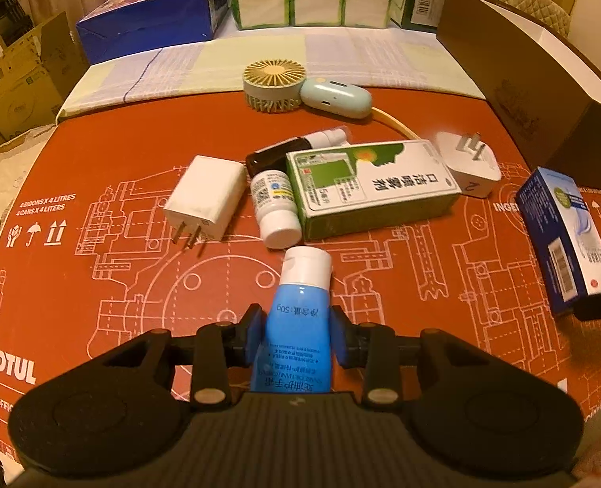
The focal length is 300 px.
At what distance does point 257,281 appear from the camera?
0.602 feet

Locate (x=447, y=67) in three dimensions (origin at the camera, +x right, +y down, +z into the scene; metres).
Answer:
(0.214, -0.254, 0.334)

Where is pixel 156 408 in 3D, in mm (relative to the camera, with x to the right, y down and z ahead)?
(-31, 36, 52)

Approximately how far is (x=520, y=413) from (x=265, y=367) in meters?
0.109

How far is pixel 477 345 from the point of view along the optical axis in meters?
0.162

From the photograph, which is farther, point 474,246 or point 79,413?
point 474,246

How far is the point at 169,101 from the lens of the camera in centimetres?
28.0

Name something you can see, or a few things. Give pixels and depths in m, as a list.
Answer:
- dark bottle [273, 155]: 0.202 m
- mint case [336, 97]: 0.245 m
- small white bottle [275, 210]: 0.178 m
- red cardboard sheet [106, 289]: 0.175 m
- little fan [273, 85]: 0.242 m
- white charger [205, 198]: 0.182 m

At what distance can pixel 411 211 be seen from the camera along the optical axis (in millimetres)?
192

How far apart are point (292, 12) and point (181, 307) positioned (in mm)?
441

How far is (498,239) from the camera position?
0.202 meters

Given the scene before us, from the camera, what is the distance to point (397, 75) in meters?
0.299

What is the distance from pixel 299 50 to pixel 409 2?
0.241 meters

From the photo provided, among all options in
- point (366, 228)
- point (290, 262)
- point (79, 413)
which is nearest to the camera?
point (79, 413)

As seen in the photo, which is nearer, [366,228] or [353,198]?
[353,198]

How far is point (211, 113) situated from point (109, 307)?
0.205m

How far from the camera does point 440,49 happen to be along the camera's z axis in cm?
36.9

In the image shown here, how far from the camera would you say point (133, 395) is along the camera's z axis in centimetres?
5.4
